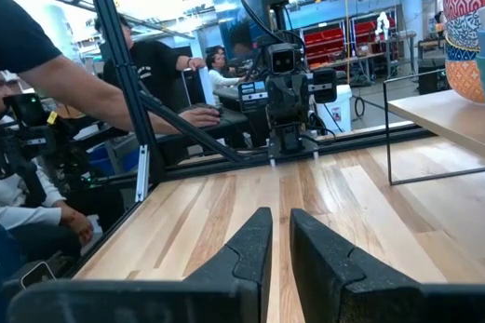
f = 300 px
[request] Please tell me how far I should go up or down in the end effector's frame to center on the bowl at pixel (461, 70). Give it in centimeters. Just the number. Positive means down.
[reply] -4.3
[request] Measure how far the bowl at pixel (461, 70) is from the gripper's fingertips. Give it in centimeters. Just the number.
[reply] 35.0
